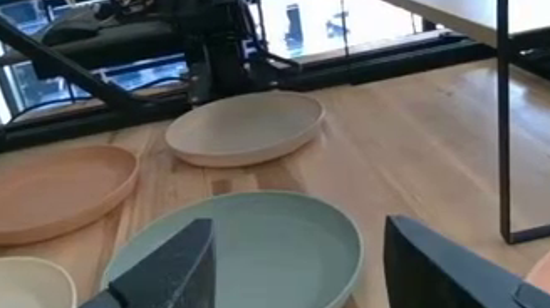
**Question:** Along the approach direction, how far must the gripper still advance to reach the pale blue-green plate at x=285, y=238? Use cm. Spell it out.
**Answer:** twenty-eight centimetres

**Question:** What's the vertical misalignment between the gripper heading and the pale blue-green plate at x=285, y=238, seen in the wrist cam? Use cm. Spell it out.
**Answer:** sixteen centimetres down

